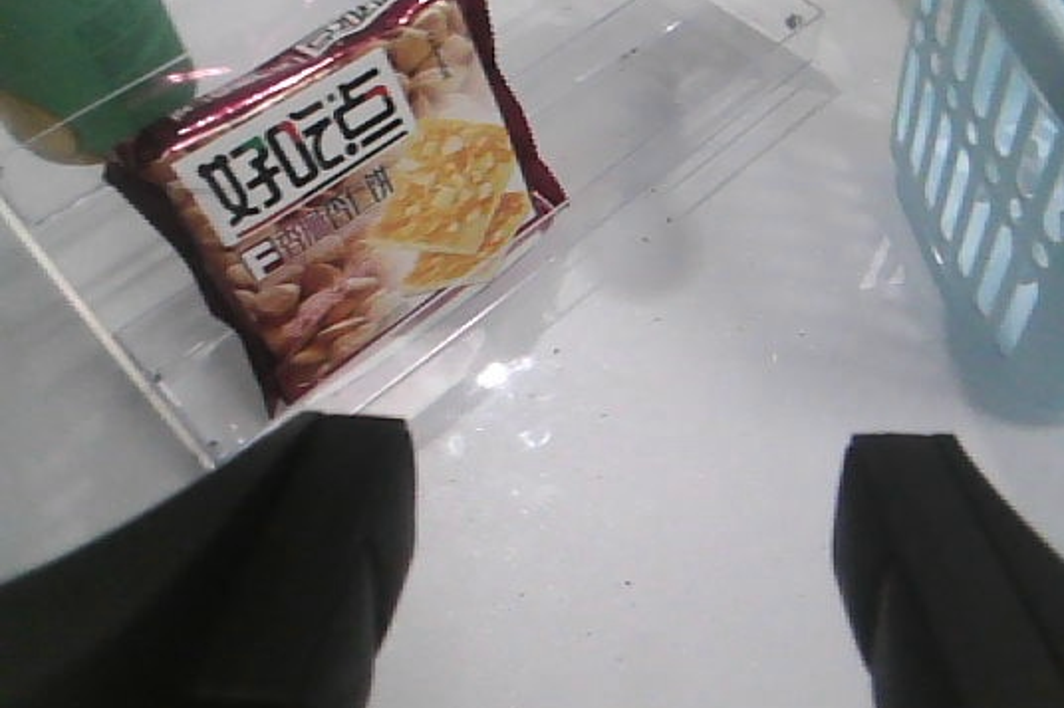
Find the true width of the maroon cracker packet. (in cm) A rough figure will do. Just the number.
Answer:
14
What's the camera's distance to the maroon cracker packet (cm)? A rough figure will do. Just the number.
Answer:
35
